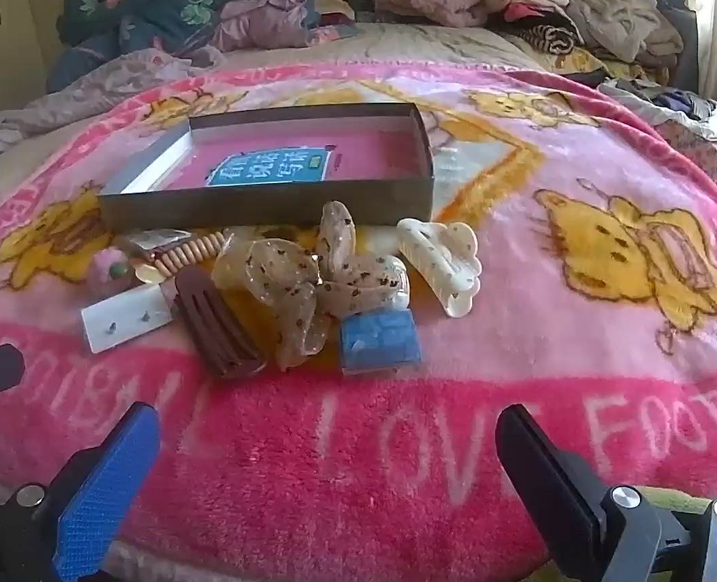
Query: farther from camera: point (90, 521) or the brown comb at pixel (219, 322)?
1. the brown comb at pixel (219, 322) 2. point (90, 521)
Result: 1
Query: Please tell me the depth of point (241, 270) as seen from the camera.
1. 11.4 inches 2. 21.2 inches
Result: 1
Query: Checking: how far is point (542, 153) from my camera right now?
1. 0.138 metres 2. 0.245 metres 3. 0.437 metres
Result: 3
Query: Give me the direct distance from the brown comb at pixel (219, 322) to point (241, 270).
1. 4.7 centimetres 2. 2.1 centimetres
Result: 1
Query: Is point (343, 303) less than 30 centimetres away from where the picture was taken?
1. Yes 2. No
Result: 1
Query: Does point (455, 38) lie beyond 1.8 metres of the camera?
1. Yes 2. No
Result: 2
